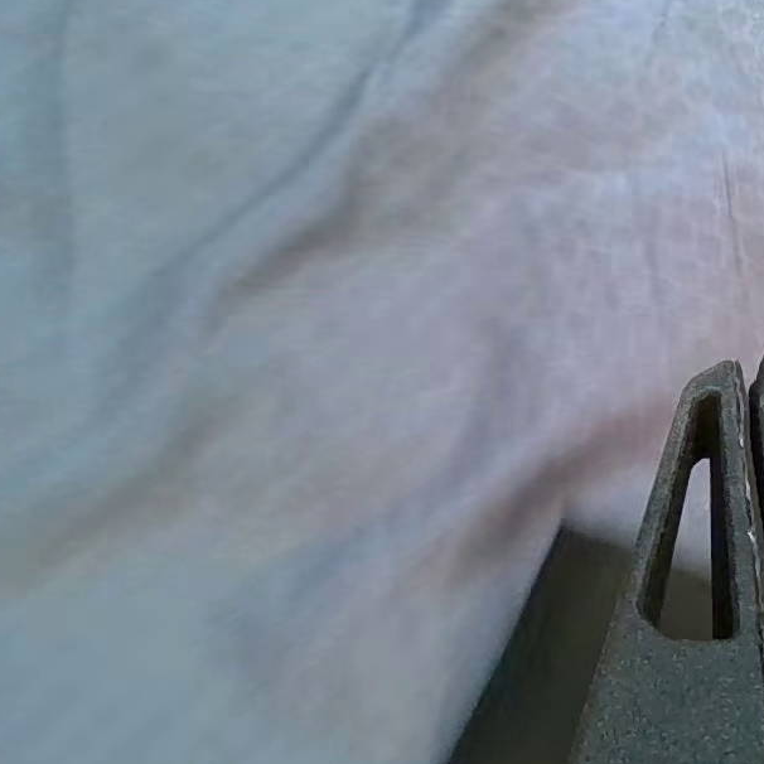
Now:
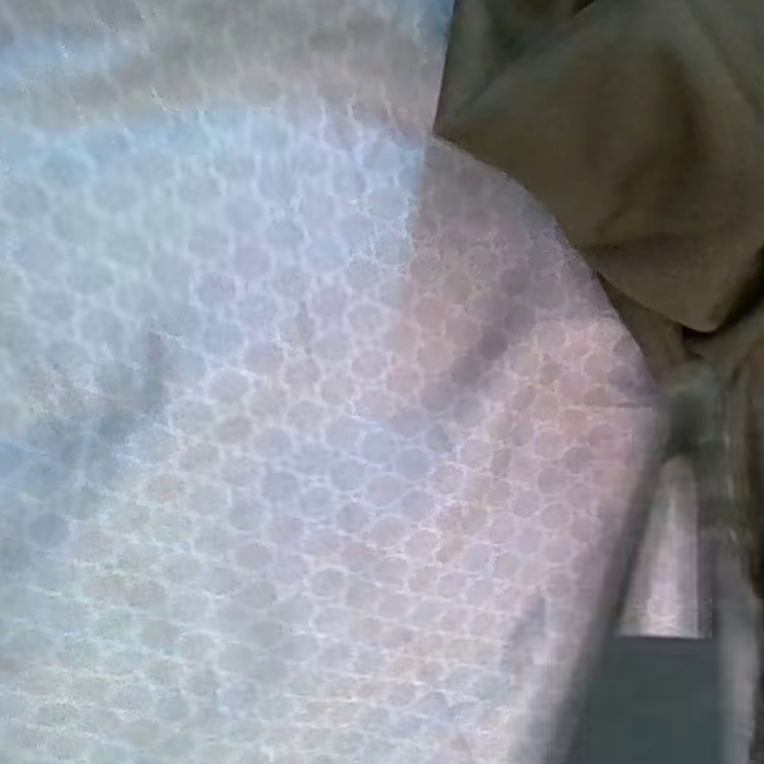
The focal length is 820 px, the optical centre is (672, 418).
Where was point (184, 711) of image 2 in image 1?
out of view
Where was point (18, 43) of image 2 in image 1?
out of view
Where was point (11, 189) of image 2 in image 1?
out of view
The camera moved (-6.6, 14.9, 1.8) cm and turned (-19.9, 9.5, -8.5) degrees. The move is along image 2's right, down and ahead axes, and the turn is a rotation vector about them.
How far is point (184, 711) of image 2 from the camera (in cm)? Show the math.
Match in image 1: out of view, so can't triangulate
Depth ≈ 18.2 cm
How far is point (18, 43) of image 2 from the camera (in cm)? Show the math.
Match in image 1: out of view, so can't triangulate
Depth ≈ 13.7 cm
